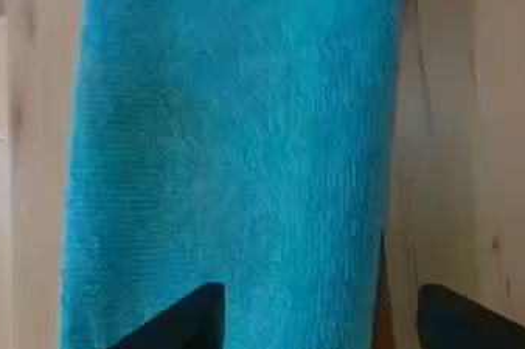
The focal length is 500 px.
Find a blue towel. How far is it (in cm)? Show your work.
Pixel: (227, 172)
Opposite edges: (68, 169), (386, 193)
Apparent span = sqrt((386 - 68)^2 + (193 - 169)^2) = 319 px
Real span ≈ 9.8 cm
Distance from the camera = focal length * real span / apparent span = 500 * 9.8 / 319 = 15.4 cm
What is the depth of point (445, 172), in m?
0.150
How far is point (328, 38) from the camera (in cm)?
14.2
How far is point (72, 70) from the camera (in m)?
0.185
